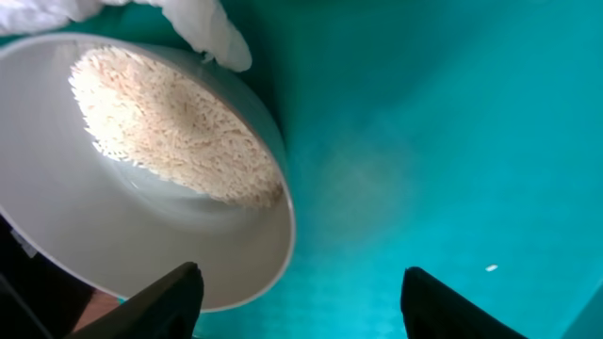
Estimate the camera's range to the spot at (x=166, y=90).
around 11.3cm
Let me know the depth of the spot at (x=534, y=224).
around 14.9cm
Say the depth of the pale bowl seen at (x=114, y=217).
around 15.0cm
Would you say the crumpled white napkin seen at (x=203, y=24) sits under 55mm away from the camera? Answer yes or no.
no
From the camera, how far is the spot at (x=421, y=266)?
around 17.3cm
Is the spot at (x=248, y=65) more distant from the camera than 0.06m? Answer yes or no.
yes
